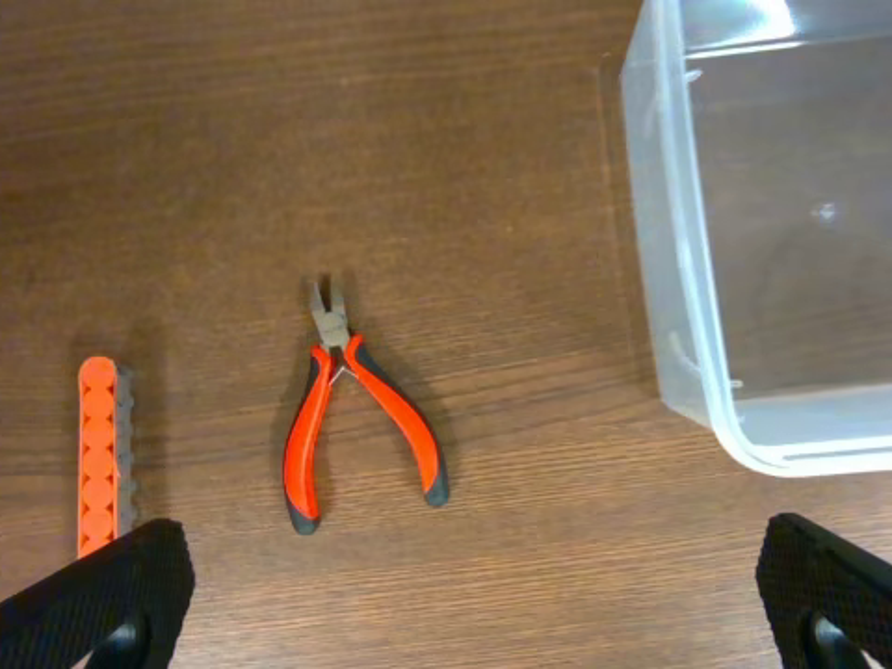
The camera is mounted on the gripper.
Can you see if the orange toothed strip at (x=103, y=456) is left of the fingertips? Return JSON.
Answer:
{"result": true}
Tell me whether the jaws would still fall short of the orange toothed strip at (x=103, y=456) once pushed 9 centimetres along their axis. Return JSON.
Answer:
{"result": true}
